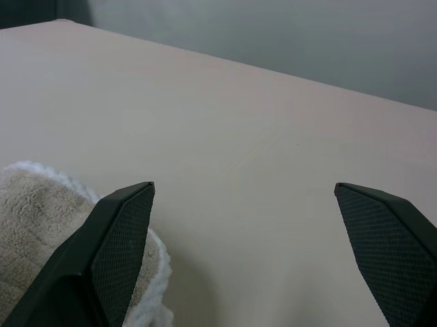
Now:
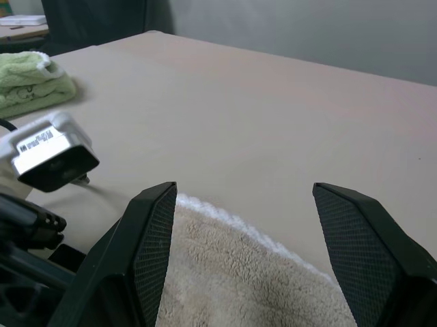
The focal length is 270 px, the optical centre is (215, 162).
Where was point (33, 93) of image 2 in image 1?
out of view
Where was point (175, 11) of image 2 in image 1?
[91, 0]
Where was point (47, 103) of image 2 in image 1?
out of view
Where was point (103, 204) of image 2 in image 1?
out of view
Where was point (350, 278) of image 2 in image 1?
on the gripper
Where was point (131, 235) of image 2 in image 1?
on the gripper
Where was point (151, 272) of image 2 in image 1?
on the gripper
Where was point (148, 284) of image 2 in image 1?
on the gripper
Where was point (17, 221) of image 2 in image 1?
out of view
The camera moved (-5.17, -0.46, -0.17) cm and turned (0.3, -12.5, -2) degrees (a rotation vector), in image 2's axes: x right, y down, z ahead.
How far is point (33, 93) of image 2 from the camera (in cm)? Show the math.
Match in image 1: out of view, so can't triangulate
Depth by eye ≈ 41.2 cm
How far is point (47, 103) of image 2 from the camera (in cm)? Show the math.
Match in image 1: out of view, so can't triangulate
Depth by eye ≈ 42.2 cm
